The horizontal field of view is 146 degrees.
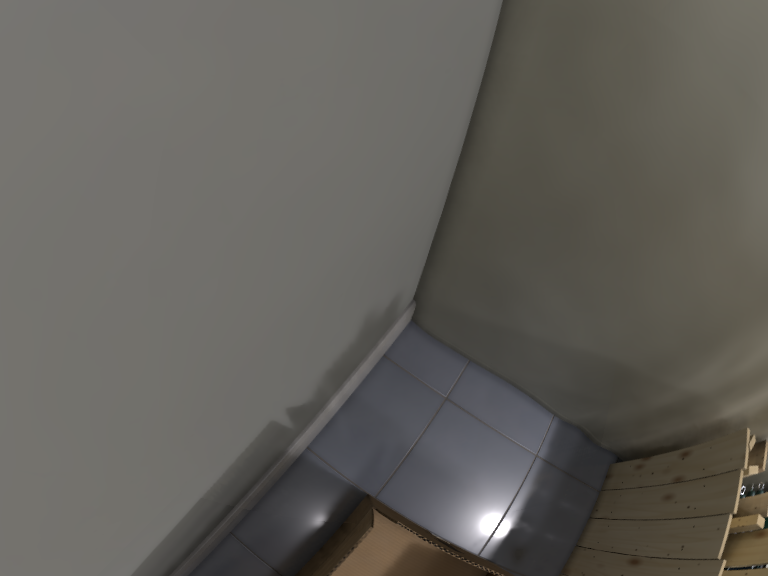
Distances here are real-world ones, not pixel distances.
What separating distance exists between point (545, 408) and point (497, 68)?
79.2 cm

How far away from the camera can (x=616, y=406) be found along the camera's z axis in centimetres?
50.7

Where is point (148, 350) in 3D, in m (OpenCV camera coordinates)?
(-0.129, 0.034, 0.127)

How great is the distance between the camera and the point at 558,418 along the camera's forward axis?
691 millimetres

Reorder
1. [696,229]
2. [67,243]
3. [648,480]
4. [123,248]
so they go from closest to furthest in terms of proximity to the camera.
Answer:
[67,243], [123,248], [696,229], [648,480]

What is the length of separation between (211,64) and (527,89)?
1.116 feet

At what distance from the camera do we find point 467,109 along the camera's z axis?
1.054 ft

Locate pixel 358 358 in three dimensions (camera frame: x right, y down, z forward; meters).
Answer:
(-0.052, 0.143, 0.597)

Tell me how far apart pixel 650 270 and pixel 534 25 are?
0.347 metres

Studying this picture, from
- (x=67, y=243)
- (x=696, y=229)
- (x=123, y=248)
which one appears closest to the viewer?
(x=67, y=243)

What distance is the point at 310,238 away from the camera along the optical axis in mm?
214

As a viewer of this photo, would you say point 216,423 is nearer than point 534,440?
Yes

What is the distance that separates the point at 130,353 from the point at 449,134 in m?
0.367

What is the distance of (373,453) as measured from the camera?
2.046 ft

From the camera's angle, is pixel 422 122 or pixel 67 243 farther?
pixel 422 122

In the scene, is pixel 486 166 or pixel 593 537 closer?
pixel 486 166

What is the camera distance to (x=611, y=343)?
0.432 metres

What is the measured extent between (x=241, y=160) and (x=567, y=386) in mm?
742

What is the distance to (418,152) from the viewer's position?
28.3 centimetres

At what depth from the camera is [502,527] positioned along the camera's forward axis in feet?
1.734

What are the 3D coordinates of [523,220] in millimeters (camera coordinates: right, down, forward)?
(204, -99, 400)

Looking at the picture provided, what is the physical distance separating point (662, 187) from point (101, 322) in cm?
48.9

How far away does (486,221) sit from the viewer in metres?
0.448
